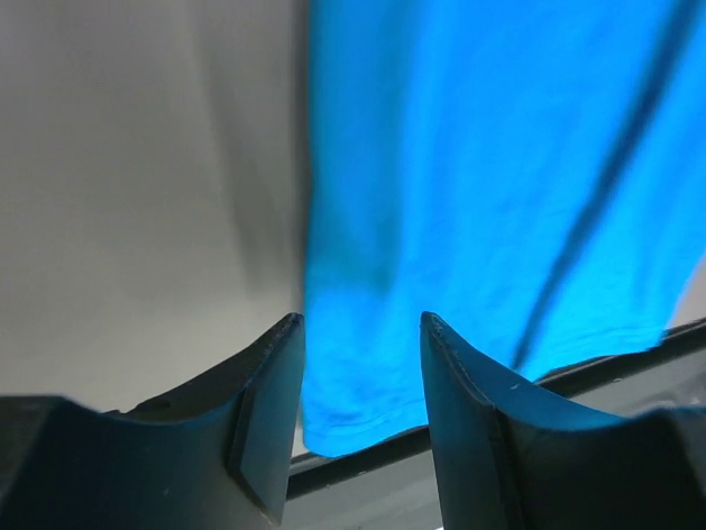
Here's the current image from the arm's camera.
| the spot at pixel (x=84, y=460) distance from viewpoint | 1.6 in |
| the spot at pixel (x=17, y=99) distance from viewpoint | 4.1 in |
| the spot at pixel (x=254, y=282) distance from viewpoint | 6.2 in |
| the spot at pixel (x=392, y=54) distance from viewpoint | 4.9 in |
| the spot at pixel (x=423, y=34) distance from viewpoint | 4.9 in |
